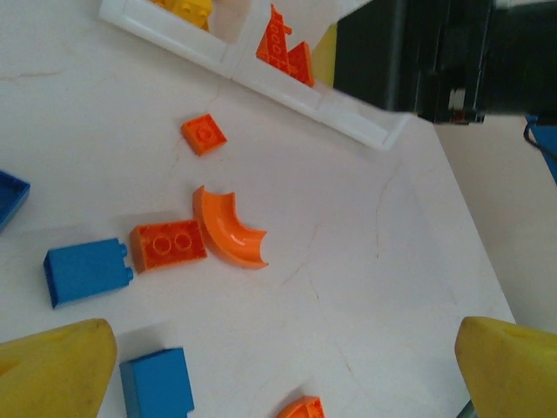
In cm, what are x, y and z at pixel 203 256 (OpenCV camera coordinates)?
(-5.7, 3.6, 25.8)

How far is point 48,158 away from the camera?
0.774ft

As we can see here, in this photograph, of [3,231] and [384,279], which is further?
[384,279]

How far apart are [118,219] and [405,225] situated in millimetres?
379

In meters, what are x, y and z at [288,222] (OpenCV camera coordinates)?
(0.010, 0.014, 0.352)

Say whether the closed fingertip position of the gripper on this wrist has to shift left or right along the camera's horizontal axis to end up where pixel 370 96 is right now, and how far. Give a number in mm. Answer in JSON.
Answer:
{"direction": "right", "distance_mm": 46}

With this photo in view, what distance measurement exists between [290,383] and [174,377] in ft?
0.391

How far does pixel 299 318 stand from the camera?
320 millimetres

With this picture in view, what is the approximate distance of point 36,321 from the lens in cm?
20.2

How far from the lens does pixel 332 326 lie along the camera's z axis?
13.36 inches

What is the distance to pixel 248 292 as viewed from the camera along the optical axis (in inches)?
11.66

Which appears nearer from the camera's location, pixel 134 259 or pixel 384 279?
pixel 134 259

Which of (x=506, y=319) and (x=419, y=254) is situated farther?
(x=506, y=319)

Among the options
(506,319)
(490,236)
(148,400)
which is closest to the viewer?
(148,400)

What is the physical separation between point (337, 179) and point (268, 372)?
0.778ft

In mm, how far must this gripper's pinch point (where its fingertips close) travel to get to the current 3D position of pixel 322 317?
257

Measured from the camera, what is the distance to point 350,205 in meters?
0.423

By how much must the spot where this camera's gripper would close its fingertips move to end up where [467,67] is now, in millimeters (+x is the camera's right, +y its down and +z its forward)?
(86, -101, 64)

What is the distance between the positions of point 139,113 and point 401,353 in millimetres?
371

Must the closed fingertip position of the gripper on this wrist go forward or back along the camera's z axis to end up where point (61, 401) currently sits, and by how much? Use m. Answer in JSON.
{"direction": "back", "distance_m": 0.019}

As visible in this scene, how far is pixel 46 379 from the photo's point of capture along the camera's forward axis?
0.070 m

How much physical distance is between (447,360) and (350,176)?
0.886 feet

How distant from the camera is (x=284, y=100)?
0.369 metres

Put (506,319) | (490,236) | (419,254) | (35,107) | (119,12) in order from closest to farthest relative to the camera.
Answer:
(35,107) → (119,12) → (419,254) → (506,319) → (490,236)

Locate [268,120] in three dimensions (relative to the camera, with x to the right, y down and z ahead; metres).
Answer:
(-0.012, -0.099, 0.386)

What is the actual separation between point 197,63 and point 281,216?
0.547 ft

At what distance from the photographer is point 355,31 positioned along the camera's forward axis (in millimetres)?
177
